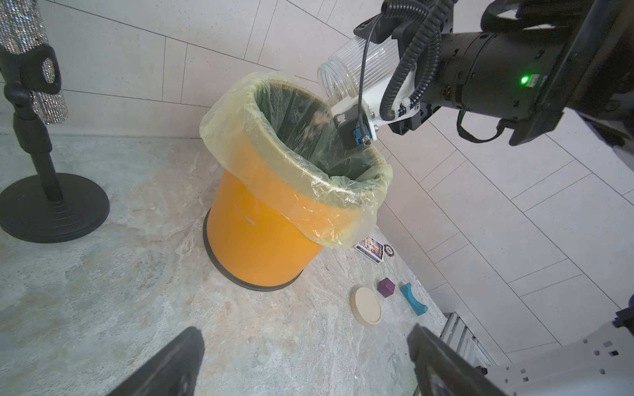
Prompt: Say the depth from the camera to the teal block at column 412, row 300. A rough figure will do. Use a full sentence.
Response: Along the camera's viewing axis, the teal block at column 412, row 300 is 599 millimeters out.

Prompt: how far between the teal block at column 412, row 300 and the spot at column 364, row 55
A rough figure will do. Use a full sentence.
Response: The real-world distance between the teal block at column 412, row 300 and the spot at column 364, row 55 is approximately 578 millimeters.

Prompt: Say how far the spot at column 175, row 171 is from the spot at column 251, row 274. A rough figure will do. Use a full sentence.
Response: In the real scene, the spot at column 175, row 171 and the spot at column 251, row 274 are separated by 272 millimeters, point to point.

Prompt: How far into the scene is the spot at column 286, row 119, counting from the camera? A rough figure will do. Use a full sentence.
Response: Seen from the camera, the spot at column 286, row 119 lies at a depth of 386 millimeters.

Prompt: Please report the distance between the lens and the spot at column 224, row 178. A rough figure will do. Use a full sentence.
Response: The z-distance from the camera to the spot at column 224, row 178 is 331 millimeters.

